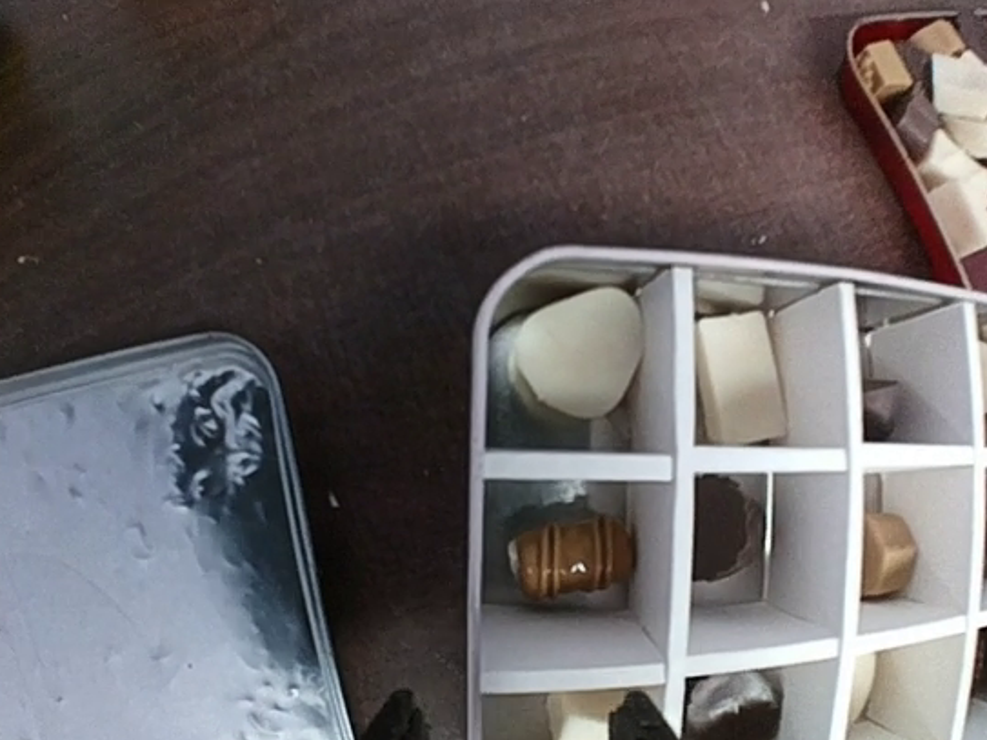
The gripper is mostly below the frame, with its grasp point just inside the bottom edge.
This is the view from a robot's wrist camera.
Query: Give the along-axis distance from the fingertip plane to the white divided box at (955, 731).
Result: Approx. 1.4 cm.
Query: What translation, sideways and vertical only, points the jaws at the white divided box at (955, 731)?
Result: Right: 12.4 cm, down: 5.0 cm.
